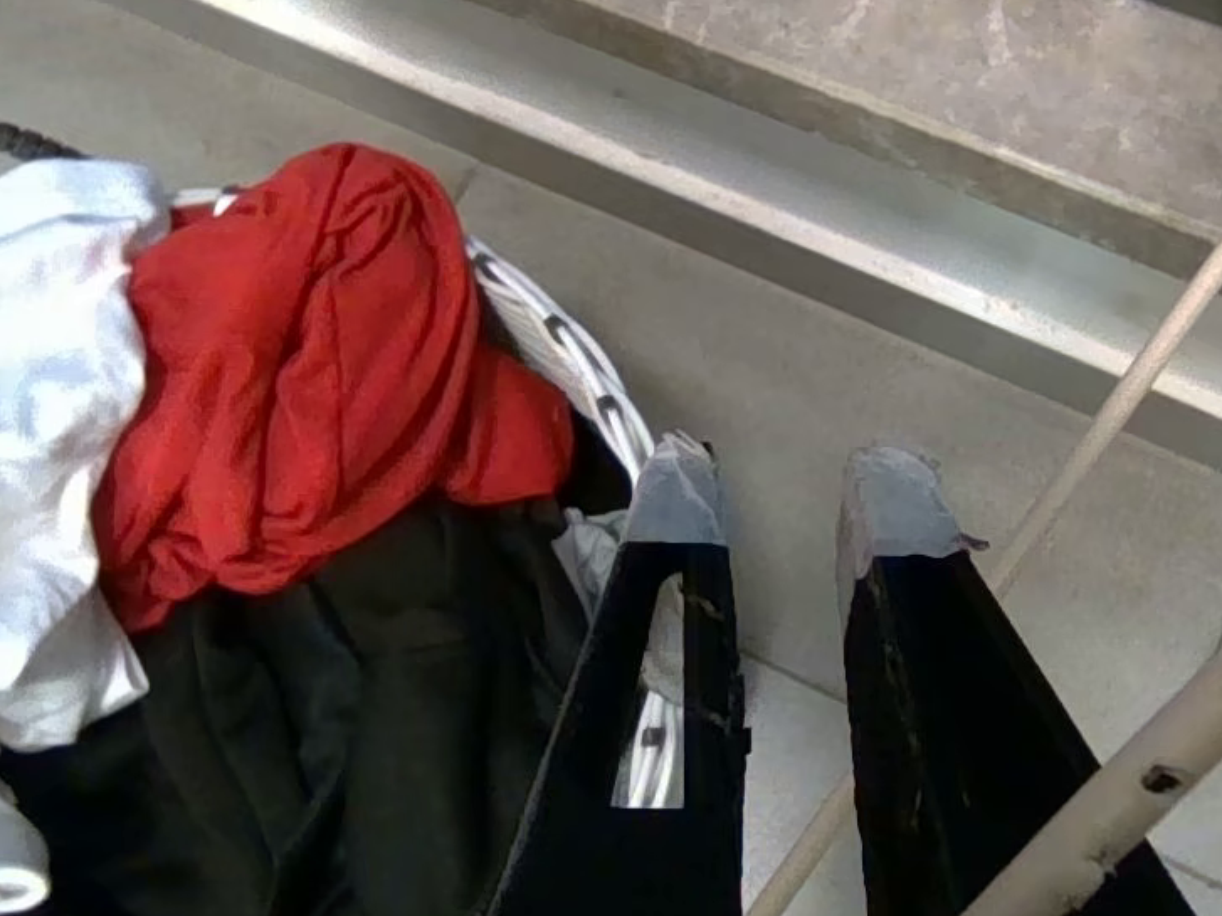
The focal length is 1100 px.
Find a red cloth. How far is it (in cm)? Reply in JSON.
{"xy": [338, 402], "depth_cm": 37.9}
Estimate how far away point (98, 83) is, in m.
0.85
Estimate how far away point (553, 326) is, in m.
0.40
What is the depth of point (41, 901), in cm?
41.4
